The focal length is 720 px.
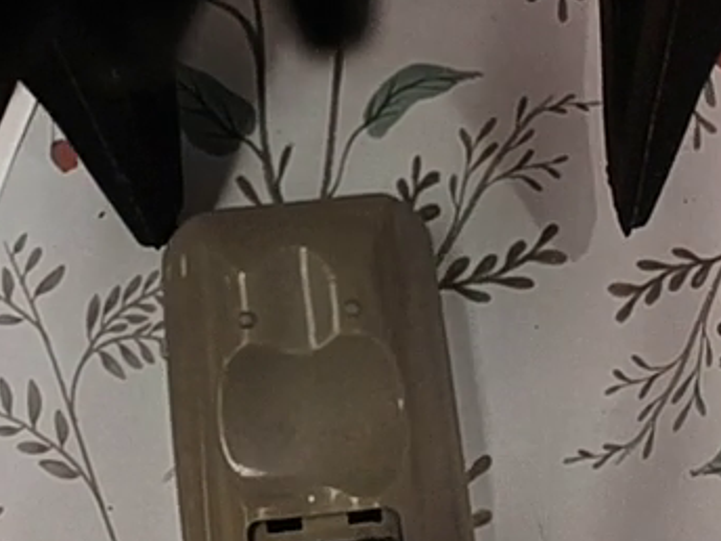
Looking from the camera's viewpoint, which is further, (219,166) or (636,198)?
(219,166)

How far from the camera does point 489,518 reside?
128 millimetres

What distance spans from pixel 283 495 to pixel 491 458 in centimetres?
4.4

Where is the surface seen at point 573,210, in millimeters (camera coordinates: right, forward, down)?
(44, 144, -12)

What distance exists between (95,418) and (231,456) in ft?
0.133

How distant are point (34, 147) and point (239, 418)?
8.2 cm

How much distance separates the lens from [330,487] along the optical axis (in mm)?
106

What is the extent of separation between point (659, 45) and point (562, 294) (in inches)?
2.30

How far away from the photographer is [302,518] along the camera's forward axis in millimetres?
105

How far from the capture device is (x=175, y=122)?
0.454 ft

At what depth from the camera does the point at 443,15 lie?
156 mm

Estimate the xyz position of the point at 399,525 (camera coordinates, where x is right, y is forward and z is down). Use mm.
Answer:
(6, 105, 39)

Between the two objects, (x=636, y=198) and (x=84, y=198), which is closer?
(x=636, y=198)

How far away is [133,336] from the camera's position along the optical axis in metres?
0.136

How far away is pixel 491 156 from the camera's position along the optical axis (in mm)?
147

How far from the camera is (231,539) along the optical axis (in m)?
0.105

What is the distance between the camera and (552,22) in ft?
0.511

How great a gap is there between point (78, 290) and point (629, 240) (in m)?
0.114

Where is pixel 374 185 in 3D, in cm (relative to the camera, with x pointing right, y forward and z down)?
(0.3, 14.5, -1.7)

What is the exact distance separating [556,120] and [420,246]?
51 mm

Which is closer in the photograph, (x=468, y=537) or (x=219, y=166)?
(x=468, y=537)
